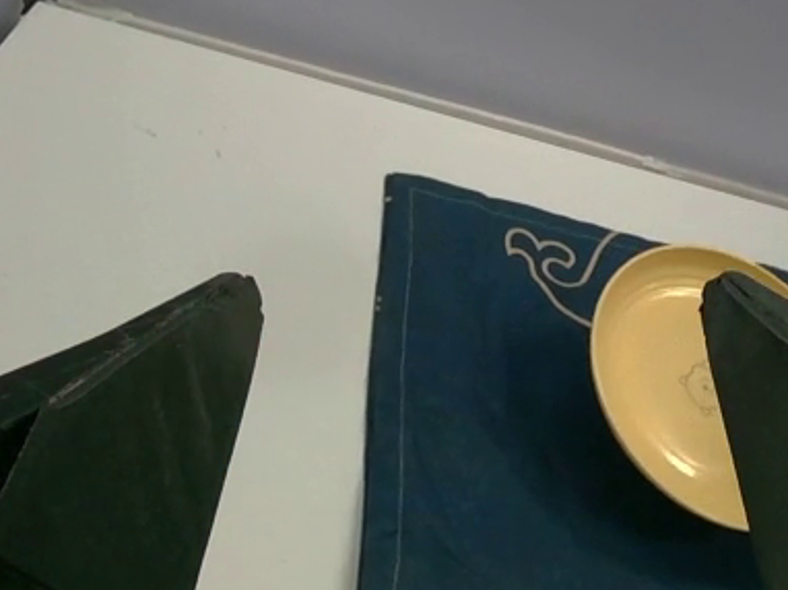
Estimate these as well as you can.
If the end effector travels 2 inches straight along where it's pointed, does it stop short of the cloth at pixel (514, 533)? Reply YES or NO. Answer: YES
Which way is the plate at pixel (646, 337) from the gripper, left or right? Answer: Right
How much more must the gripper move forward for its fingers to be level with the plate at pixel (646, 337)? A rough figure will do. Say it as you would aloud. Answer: Seven inches
